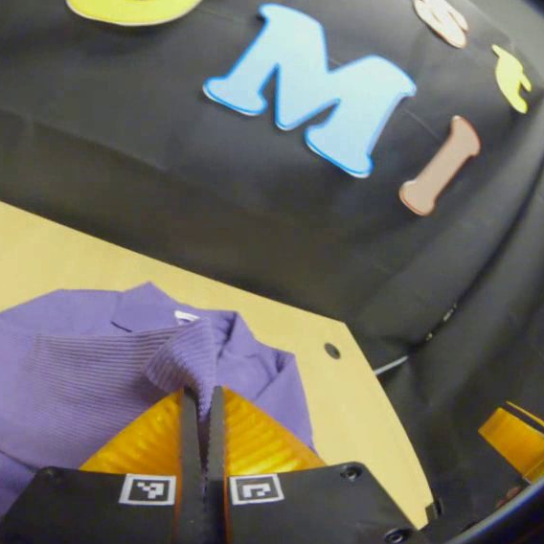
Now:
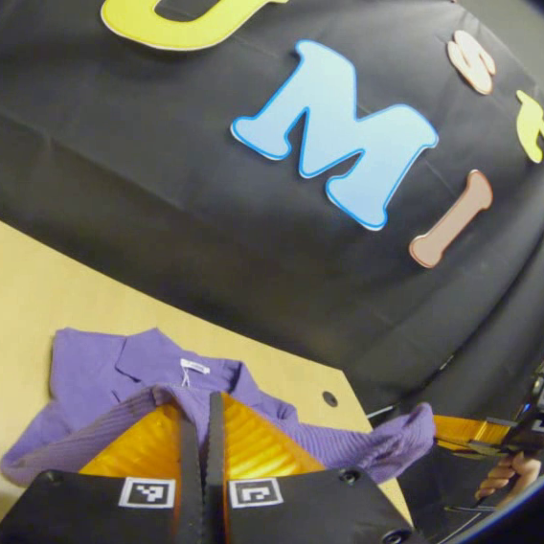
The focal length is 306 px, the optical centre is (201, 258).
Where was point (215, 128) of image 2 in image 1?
[188, 91]
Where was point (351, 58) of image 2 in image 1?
[317, 17]
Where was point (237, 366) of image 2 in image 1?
[232, 316]
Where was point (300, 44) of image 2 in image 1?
[264, 7]
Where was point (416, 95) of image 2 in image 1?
[387, 47]
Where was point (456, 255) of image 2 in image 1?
[449, 201]
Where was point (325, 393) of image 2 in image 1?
[326, 344]
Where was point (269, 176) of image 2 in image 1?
[248, 131]
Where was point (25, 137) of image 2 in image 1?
[9, 120]
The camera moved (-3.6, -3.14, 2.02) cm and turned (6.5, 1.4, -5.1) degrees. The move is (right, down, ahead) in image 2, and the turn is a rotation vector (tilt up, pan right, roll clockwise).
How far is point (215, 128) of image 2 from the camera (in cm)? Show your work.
Same point in image 1: (188, 91)
Lens distortion: too large to triangulate
Estimated depth ~ 54.0 cm
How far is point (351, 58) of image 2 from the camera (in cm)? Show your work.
Same point in image 1: (317, 17)
Lens distortion: too large to triangulate
Estimated depth ~ 47.2 cm
